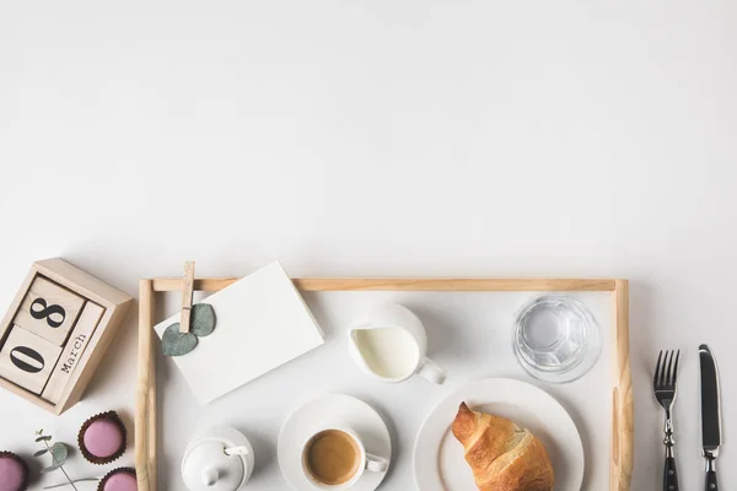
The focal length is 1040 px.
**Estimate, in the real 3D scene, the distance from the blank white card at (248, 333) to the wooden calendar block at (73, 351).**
18.0 cm

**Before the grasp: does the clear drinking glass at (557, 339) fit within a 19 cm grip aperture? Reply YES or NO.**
YES

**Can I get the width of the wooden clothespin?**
1.1 cm

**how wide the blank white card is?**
9.7 cm

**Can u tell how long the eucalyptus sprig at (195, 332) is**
6.8 cm

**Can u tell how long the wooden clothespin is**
7.2 cm

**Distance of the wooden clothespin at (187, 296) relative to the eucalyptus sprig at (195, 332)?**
3.8 cm

